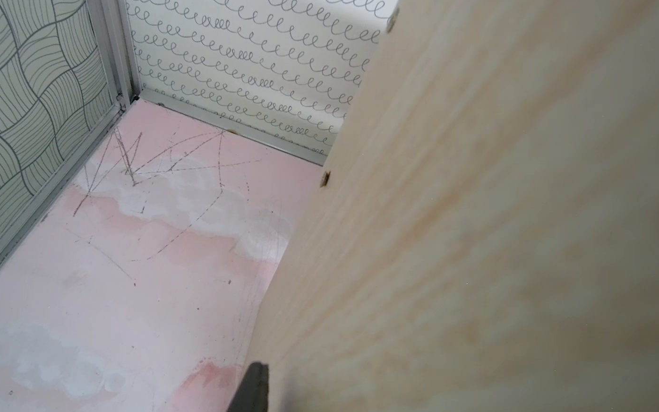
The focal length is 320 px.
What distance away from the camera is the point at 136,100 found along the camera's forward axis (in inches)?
17.93

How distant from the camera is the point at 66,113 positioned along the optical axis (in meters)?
0.373

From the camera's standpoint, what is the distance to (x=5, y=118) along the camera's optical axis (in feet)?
0.956

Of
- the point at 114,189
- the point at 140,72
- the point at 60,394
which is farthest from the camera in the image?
the point at 140,72

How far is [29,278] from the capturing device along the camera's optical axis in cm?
28.5

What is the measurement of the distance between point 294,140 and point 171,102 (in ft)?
0.631

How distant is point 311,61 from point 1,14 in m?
0.307

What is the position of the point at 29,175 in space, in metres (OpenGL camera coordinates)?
(-0.355, 0.033, -0.345)

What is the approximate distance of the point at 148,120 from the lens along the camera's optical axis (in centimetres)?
42.0

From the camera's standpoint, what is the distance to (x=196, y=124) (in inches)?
17.42

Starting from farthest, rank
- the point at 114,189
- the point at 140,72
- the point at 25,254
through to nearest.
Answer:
the point at 140,72 → the point at 114,189 → the point at 25,254

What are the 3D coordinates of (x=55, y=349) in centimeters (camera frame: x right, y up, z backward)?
(-24.5, -12.0, -26.6)

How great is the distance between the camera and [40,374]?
254 mm

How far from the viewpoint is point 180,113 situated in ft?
1.482

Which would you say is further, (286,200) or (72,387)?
(286,200)

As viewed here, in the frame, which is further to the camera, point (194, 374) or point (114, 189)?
point (114, 189)

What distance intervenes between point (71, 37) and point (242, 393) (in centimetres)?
44.9

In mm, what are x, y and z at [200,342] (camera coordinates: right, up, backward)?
(-129, -126, -307)

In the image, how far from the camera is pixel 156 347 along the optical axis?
0.293m

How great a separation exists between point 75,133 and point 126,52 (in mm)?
125

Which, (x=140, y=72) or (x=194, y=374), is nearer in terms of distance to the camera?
(x=194, y=374)

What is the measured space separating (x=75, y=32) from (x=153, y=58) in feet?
0.311

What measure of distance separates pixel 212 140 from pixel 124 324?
0.244 metres
